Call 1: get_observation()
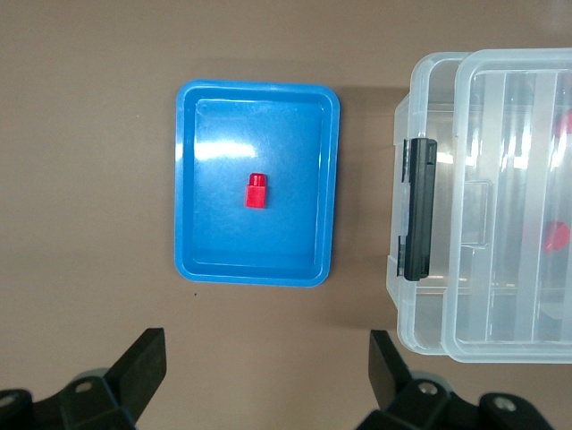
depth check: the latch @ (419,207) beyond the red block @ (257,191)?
No.
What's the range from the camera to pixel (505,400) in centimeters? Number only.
9.5
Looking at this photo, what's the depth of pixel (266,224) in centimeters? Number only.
60.3
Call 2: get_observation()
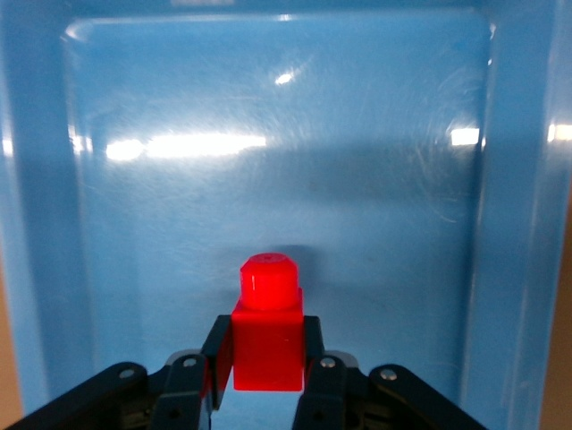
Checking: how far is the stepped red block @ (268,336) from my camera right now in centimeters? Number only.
14.6
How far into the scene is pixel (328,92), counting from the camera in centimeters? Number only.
17.2
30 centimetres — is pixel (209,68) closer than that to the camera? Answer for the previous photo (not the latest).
No.
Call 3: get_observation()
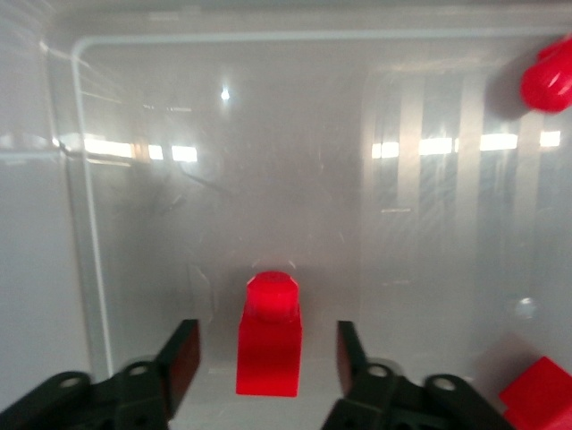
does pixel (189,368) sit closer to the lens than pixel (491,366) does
Yes.
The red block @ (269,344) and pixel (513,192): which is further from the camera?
pixel (513,192)
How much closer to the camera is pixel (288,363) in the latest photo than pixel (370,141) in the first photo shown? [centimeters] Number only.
42.5
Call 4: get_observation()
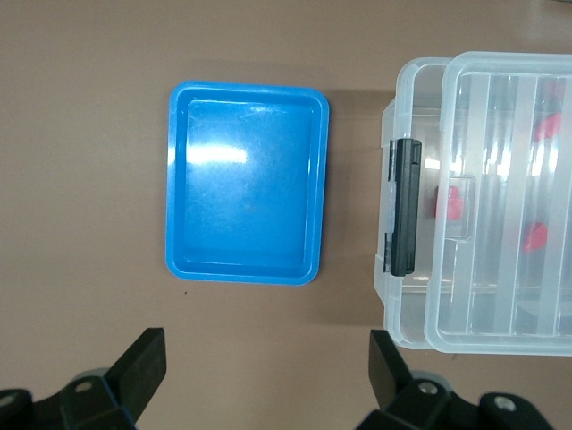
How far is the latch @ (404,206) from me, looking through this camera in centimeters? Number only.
44.4
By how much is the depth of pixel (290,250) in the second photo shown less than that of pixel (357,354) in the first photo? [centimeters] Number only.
44.3
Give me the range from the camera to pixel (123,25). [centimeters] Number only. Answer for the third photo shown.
17.0
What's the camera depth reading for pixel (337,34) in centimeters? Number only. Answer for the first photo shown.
56.4
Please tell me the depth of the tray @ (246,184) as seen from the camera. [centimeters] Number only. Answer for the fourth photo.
60.5
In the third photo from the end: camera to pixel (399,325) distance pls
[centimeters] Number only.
19.0
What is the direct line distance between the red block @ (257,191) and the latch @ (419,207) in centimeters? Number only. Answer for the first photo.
25.3
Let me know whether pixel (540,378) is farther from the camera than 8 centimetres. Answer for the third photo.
Yes.
